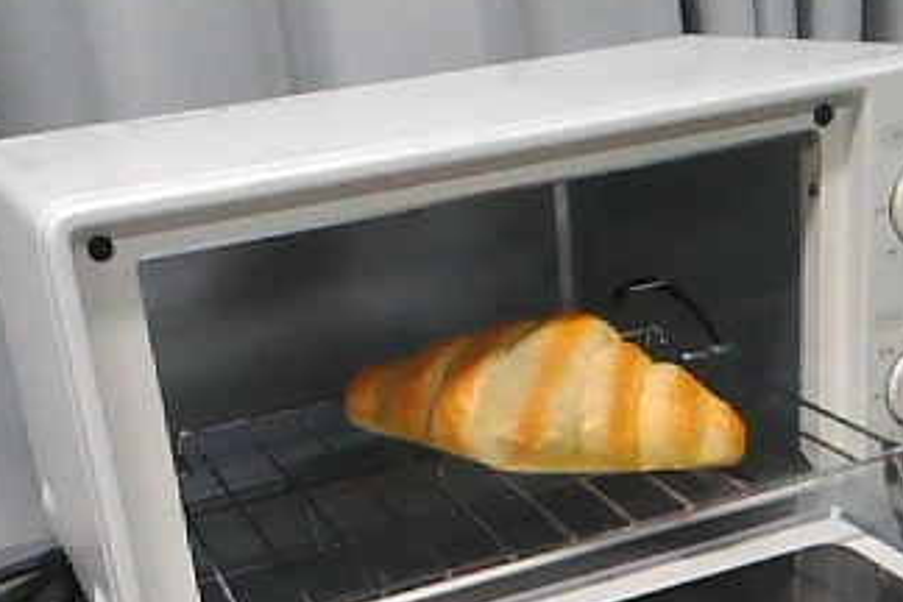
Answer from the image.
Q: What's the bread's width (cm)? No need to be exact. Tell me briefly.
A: Best guess: 6 cm.
